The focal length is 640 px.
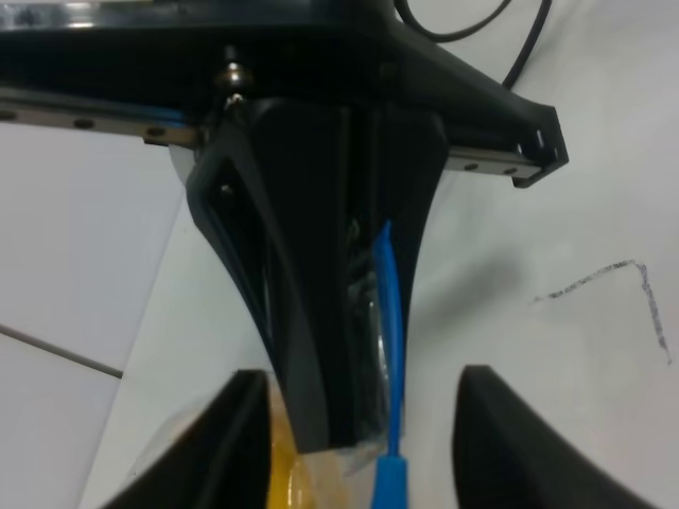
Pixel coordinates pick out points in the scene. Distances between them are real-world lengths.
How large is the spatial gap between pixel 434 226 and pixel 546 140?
0.416 feet

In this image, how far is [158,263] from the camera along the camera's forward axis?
2.019 feet

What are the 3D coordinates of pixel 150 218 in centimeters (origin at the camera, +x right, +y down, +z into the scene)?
(-18.1, -3.1, 62.3)

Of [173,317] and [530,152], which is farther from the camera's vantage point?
[173,317]

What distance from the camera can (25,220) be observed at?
55.2cm

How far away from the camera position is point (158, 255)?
2.033 ft

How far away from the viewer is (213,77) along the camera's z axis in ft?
0.473

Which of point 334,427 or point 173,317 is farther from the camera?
point 173,317

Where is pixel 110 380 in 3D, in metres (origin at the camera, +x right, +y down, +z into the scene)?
(-0.198, 0.113, 0.566)

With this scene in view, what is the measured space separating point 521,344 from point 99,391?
1.376ft

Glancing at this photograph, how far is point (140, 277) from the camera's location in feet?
1.979

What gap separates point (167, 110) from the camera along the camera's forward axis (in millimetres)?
146

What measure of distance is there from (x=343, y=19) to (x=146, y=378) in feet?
1.424

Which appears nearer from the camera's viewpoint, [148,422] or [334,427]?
[334,427]

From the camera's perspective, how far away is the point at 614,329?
0.739 feet

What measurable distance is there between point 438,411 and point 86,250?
1.355ft

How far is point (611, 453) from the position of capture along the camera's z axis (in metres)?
0.208

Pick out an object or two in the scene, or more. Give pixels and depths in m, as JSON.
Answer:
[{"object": "strip", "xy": [386, 318], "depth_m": 0.141}]
